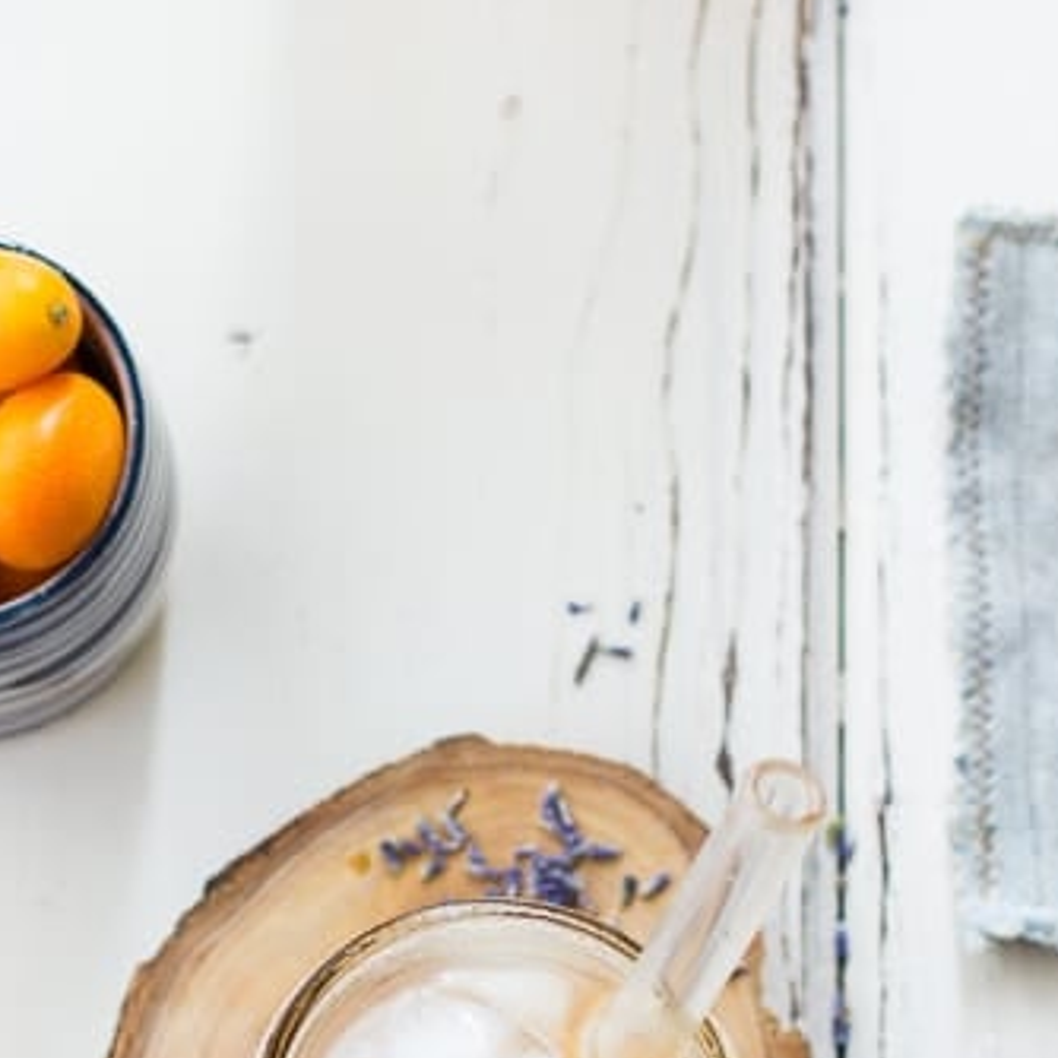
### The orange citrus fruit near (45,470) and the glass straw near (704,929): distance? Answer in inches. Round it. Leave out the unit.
5

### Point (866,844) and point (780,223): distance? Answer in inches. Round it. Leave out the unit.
4

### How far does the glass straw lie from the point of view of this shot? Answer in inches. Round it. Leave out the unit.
26

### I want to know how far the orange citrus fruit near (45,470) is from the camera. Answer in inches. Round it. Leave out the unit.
28

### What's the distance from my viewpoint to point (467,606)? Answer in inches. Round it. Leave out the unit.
30

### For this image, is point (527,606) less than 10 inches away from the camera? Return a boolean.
False

